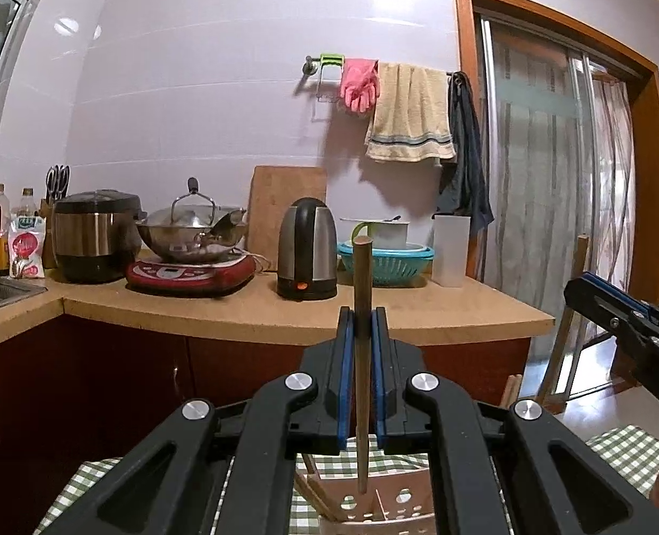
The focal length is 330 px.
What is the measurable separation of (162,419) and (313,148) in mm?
966

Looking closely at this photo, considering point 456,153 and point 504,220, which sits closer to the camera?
point 456,153

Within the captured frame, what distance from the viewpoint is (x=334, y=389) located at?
81 millimetres

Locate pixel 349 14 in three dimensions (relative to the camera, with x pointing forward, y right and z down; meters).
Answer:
(1.019, 0.052, -0.989)

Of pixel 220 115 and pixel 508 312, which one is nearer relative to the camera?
pixel 508 312

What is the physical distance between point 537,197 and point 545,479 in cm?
170.9

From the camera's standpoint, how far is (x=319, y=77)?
1059 mm

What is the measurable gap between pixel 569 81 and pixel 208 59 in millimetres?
1814

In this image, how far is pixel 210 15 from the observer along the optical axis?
1.005m

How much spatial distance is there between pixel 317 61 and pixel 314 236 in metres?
0.696

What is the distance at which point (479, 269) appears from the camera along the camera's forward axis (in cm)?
128.0

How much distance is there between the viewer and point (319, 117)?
1.090 m

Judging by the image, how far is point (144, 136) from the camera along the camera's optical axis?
1081mm

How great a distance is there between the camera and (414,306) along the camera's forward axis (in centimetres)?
74.5

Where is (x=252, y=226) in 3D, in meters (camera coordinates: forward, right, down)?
(1.097, -0.264, -0.135)

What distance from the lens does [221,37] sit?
3.365ft

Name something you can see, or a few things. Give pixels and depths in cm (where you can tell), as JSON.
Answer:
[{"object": "kettle", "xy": [308, 246], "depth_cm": 73.8}, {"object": "induction cooker", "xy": [191, 276], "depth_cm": 72.3}, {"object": "wooden counter", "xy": [416, 313], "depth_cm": 68.5}, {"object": "rice cooker", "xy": [95, 234], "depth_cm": 71.5}, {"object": "green checked tablecloth", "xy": [626, 448]}, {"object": "wooden chopstick", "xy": [360, 276], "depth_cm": 11.4}]
